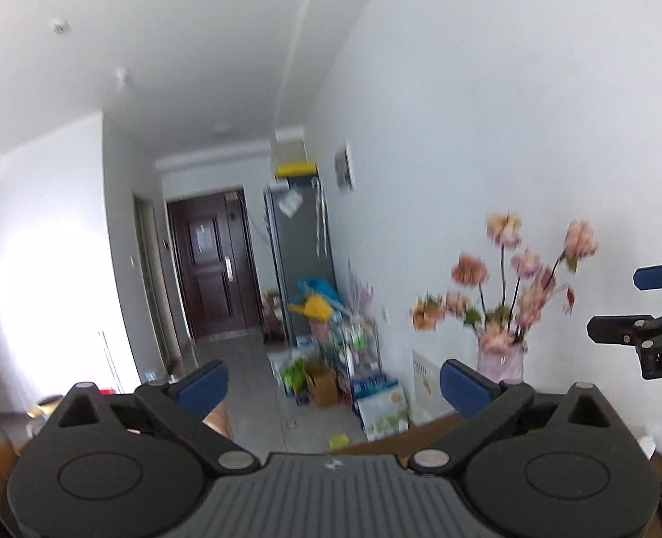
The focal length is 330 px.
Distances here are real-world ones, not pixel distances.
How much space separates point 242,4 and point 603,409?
208.3cm

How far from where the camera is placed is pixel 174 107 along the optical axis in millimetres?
2563

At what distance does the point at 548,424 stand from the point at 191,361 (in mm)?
4227

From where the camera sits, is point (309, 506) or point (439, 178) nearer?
point (309, 506)

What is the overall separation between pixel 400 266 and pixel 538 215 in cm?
102.6

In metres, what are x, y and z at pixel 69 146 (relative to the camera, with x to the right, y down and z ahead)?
(-2.270, -1.084, 2.100)

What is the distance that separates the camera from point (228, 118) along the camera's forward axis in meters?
3.166

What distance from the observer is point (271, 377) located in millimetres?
3102

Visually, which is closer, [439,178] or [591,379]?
[591,379]

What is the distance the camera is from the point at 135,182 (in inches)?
123.03

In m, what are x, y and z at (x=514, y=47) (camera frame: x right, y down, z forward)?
(0.503, -0.619, 0.670)

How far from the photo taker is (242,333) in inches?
183.87

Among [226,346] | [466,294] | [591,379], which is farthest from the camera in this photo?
[226,346]

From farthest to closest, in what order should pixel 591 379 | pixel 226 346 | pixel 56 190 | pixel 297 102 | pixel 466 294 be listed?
1. pixel 226 346
2. pixel 297 102
3. pixel 56 190
4. pixel 466 294
5. pixel 591 379

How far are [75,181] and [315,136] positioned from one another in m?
2.283

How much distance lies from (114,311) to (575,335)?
293.5 centimetres

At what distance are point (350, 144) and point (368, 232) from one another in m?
0.630

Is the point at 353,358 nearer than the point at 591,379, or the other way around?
the point at 591,379

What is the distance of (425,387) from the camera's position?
1.619 m

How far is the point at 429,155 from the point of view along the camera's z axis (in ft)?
4.201

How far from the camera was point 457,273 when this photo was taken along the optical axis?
59.4 cm

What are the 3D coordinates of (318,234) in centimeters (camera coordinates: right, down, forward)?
(-12.4, -33.3, 318.2)

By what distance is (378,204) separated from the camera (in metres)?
1.916
